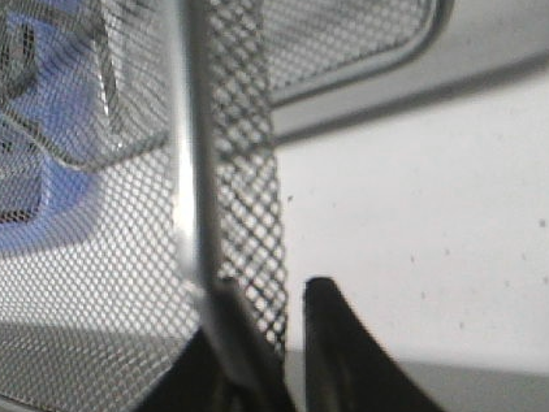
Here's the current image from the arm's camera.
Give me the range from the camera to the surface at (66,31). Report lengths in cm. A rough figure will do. About 24 cm
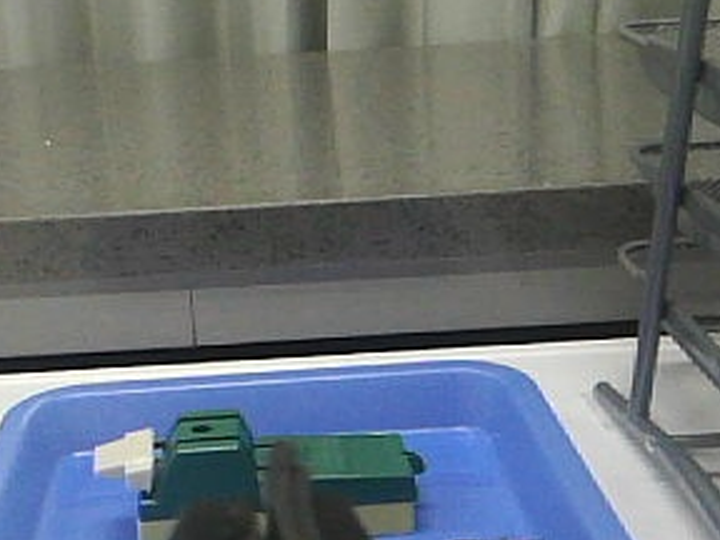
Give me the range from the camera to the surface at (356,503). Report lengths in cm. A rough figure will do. About 52 cm
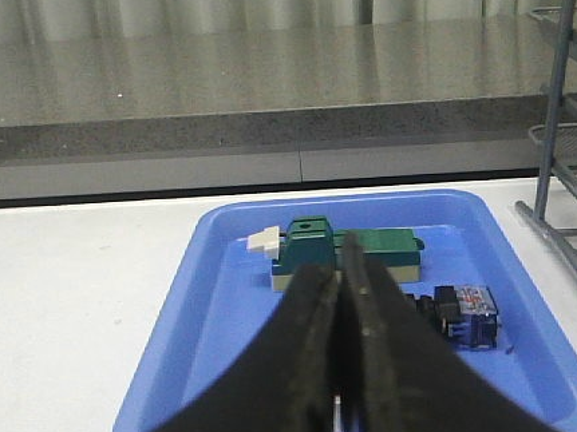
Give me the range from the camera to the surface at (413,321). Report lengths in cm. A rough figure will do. About 9 cm
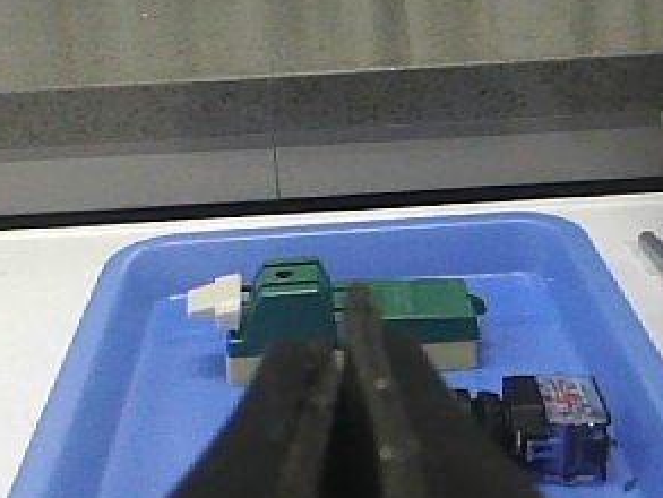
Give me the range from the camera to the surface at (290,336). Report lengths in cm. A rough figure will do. About 52 cm
